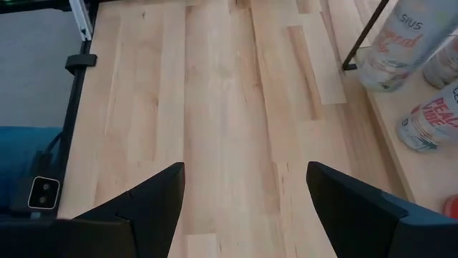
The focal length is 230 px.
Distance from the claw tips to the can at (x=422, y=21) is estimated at 24.6 centimeters.
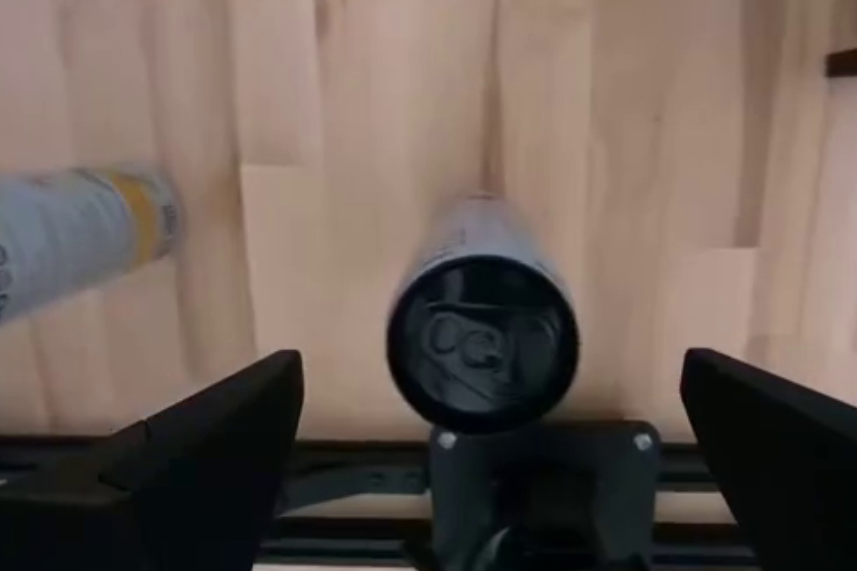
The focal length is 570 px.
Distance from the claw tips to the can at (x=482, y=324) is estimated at 4.7 centimeters.
